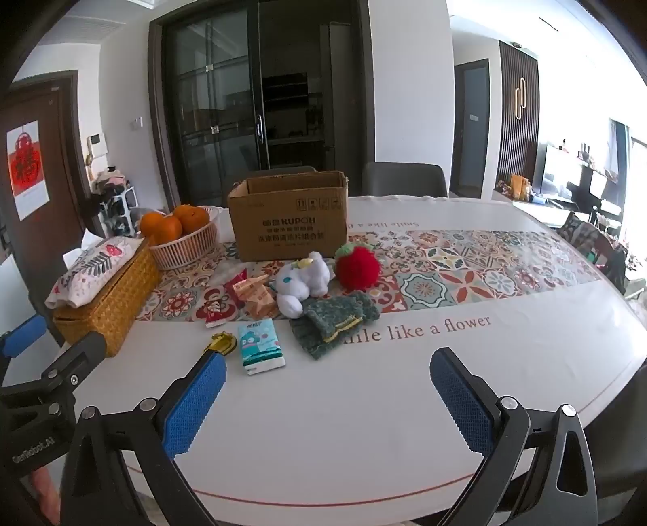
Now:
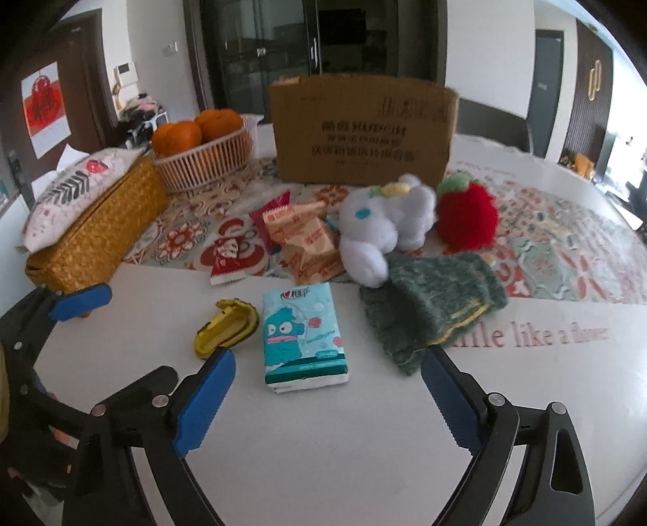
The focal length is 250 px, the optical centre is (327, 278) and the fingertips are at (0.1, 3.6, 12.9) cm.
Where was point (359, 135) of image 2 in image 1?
[286, 226]
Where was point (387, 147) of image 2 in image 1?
[305, 232]
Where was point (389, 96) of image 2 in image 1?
[301, 199]
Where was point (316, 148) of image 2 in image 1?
[261, 237]
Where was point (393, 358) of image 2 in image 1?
[307, 351]
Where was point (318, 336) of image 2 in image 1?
[267, 341]
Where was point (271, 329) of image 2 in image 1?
[244, 341]
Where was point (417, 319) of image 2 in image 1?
[317, 329]
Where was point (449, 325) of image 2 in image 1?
[334, 330]
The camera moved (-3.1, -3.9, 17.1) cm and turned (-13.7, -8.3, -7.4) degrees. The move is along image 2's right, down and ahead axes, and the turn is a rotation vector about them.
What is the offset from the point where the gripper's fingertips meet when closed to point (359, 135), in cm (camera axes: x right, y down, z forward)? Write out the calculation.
In image 1: (286, 226)
Lens distortion: too large to triangulate
Estimated depth ≈ 26.9 cm
Right of the camera ≈ 4.0 cm
Down from the camera ≈ -17.6 cm
Offset = (right, down, depth) − fingertips = (4.0, -17.6, 26.9) − (0.1, 3.6, 12.9) = (3.9, -21.2, 14.0) cm
Between the fingers? no
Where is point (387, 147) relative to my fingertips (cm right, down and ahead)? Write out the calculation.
In image 1: (305, 232)
Lens distortion: too large to triangulate
Estimated depth ≈ 27.4 cm
Right of the camera ≈ 7.6 cm
Down from the camera ≈ -16.3 cm
Offset = (right, down, depth) − fingertips = (7.6, -16.3, 27.4) − (0.1, 3.6, 12.9) = (7.5, -19.9, 14.5) cm
Between the fingers? no
